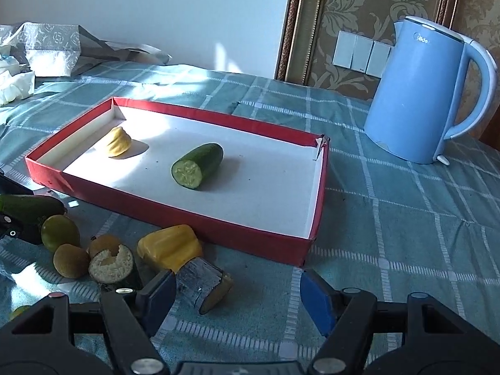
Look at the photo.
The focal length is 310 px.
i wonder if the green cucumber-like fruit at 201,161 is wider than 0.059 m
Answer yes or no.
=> No.
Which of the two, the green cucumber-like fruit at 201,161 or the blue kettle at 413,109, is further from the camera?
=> blue kettle
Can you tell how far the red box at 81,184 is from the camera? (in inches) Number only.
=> 10.8
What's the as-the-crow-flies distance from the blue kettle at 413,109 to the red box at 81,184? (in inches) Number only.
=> 18.6
